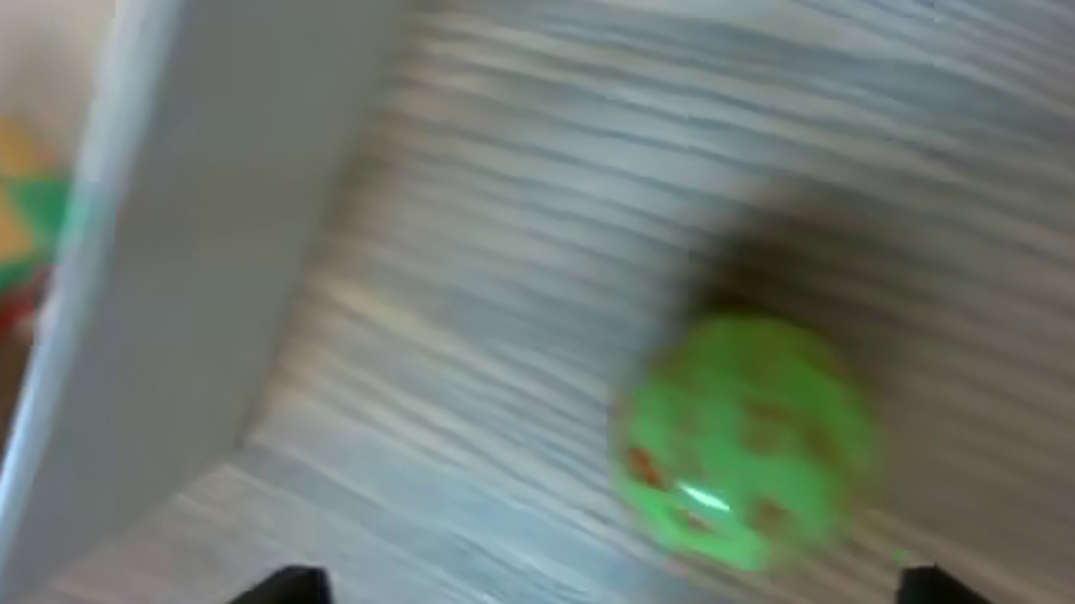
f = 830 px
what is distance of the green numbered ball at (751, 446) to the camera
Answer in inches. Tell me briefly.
The green numbered ball at (751, 446) is at a depth of 7.3 in.

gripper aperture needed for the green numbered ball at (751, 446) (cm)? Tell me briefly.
For the green numbered ball at (751, 446), the width is 6.1 cm.

